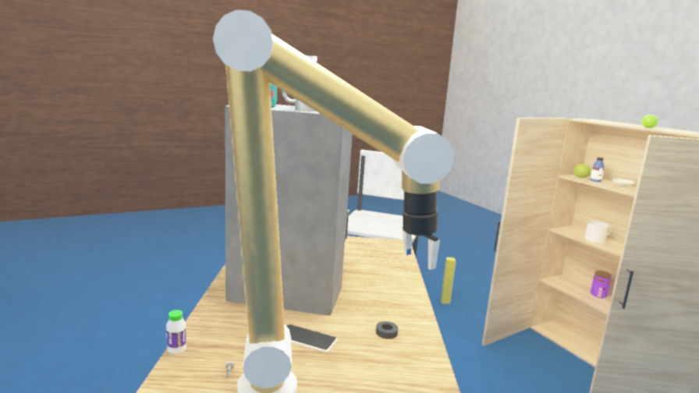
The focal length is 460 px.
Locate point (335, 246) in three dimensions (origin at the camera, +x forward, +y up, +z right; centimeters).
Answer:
(129.8, -14.1, -4.0)

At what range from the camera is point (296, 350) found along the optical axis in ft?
3.841

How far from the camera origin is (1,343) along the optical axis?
2137 millimetres

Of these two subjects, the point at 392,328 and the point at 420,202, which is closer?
the point at 420,202

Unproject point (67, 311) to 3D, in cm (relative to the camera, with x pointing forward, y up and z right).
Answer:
(244.1, -60.6, -148.6)

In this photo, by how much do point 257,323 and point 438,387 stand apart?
17.91 inches

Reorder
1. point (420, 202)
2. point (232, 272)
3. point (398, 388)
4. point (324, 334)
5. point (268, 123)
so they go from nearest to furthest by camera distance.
point (268, 123) → point (420, 202) → point (398, 388) → point (324, 334) → point (232, 272)

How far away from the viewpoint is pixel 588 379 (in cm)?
216.6

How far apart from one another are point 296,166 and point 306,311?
43.1cm

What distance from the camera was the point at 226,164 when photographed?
1.285 metres

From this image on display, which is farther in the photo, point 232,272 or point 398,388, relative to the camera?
point 232,272

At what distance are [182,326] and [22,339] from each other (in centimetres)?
159.0

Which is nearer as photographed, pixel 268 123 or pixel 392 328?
pixel 268 123

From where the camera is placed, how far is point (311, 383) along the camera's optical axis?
3.450 ft

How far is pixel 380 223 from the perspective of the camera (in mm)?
2755

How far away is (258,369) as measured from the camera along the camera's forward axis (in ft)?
3.029

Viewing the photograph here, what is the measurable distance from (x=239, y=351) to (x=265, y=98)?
2.171 ft

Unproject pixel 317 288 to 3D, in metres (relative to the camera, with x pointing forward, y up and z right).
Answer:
(1.333, -0.264, -0.093)

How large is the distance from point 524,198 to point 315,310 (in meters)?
1.353

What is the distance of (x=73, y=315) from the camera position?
2.408 m

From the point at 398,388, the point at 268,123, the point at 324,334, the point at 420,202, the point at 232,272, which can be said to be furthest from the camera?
the point at 232,272

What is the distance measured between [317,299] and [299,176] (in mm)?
365

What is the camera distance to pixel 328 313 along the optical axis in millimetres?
1347
